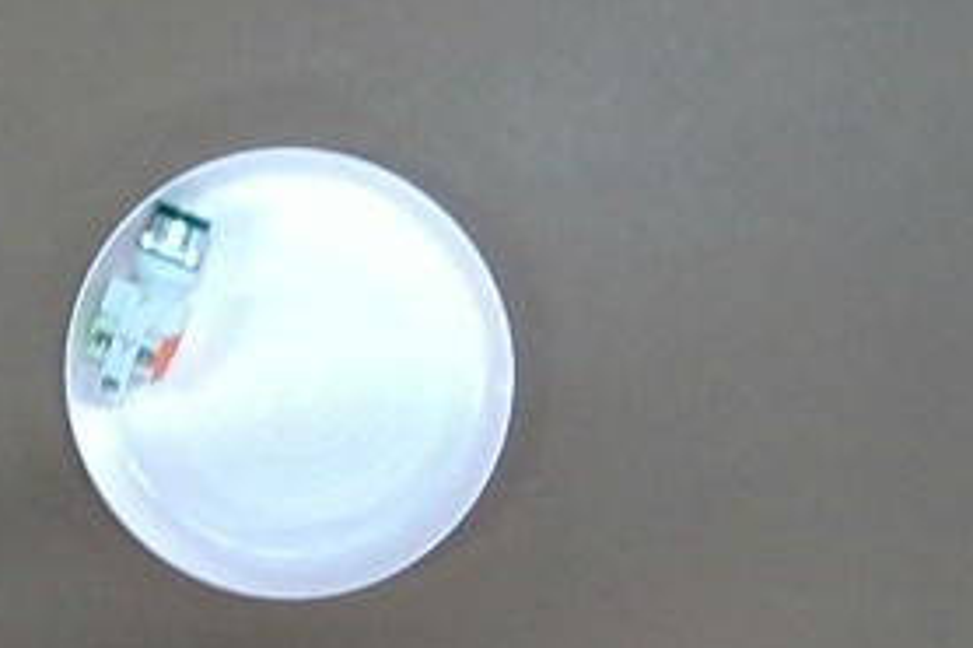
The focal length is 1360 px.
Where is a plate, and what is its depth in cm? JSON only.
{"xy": [316, 436], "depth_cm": 57.8}
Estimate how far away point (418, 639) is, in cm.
59.6
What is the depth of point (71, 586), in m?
0.593
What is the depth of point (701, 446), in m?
0.581
